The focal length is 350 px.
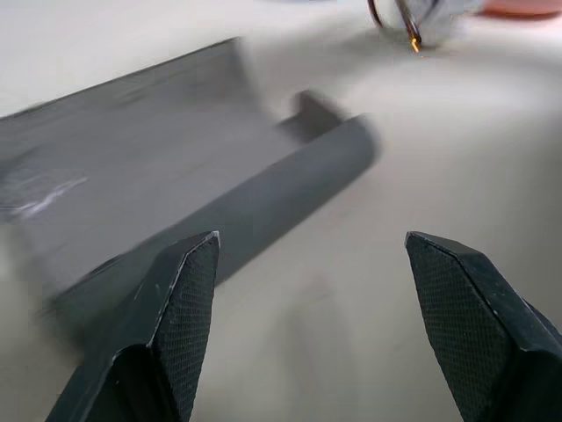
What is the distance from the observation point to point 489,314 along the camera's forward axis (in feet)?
0.204

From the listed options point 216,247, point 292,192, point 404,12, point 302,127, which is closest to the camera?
point 216,247

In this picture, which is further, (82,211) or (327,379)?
(82,211)

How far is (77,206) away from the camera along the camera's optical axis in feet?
0.528

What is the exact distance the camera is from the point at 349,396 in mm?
109

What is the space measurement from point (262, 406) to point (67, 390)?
67mm

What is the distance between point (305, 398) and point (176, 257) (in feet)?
0.213

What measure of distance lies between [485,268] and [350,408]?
0.207 feet

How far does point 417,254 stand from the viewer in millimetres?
98

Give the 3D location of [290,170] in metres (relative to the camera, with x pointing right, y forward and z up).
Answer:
(0.004, 0.149, 0.018)

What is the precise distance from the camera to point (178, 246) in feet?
0.276

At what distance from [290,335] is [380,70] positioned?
0.714 feet

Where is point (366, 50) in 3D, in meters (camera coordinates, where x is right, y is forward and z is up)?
(0.070, 0.286, 0.135)

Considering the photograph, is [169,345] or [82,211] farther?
[82,211]

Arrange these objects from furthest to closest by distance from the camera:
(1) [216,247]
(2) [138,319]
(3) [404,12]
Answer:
(3) [404,12], (1) [216,247], (2) [138,319]

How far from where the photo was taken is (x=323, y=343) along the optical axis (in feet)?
0.399

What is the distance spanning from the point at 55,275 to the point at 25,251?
0.86 inches

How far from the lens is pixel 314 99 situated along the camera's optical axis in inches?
8.24

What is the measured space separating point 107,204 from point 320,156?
3.99 inches

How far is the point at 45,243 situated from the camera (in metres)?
0.147

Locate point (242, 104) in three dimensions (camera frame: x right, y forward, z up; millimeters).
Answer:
(-25, 222, 70)

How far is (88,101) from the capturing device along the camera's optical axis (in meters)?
0.172
